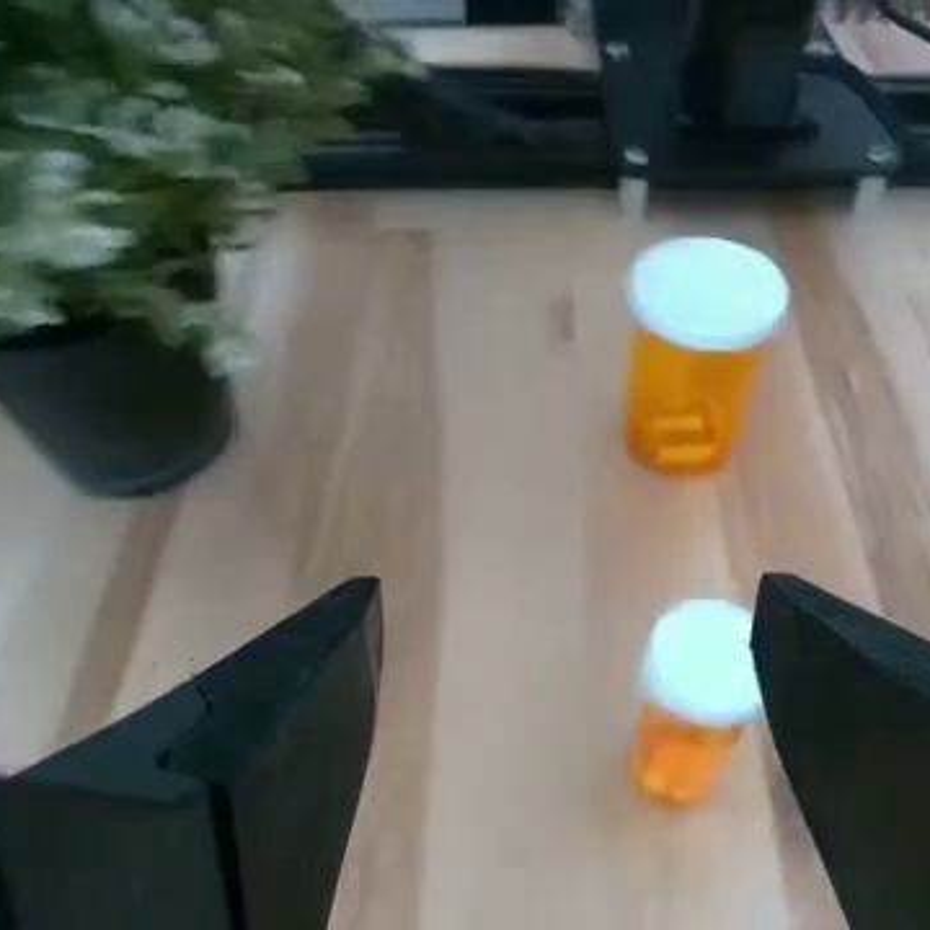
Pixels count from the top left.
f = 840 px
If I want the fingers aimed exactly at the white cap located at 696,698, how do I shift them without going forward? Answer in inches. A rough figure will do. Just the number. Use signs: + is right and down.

[1, 2]

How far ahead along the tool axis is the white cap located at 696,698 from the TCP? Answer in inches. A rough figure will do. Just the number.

2

